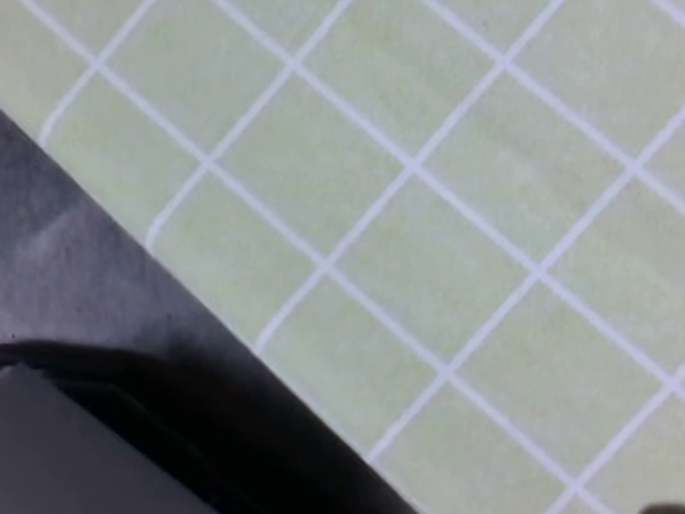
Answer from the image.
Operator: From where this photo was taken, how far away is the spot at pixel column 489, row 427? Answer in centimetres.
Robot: around 36.6 cm
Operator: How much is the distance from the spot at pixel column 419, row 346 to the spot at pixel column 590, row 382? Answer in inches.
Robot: around 2.0 in
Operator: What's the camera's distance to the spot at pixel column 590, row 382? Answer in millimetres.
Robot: around 364 mm
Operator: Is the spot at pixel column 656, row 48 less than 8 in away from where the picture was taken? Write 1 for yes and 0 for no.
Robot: 0
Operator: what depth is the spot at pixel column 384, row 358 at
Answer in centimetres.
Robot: around 37.0 cm
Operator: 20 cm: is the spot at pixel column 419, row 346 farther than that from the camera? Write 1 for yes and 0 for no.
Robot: 1
